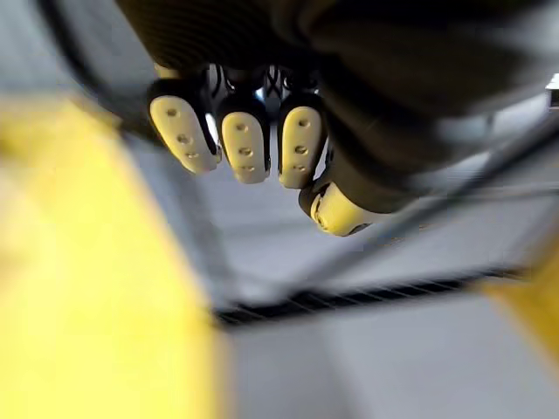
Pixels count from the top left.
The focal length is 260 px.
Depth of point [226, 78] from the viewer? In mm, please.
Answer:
95
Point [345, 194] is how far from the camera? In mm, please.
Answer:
81
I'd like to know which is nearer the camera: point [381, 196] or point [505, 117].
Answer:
point [505, 117]
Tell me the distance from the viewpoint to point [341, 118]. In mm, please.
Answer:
61
